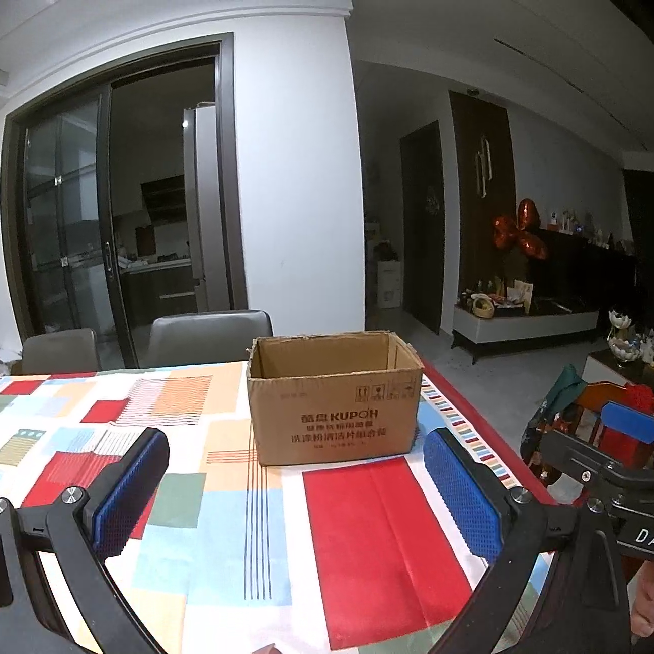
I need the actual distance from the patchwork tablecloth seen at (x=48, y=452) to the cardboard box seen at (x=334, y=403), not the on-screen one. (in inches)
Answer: roughly 21.7 in
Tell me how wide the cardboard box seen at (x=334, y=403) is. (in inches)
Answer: roughly 8.8 in
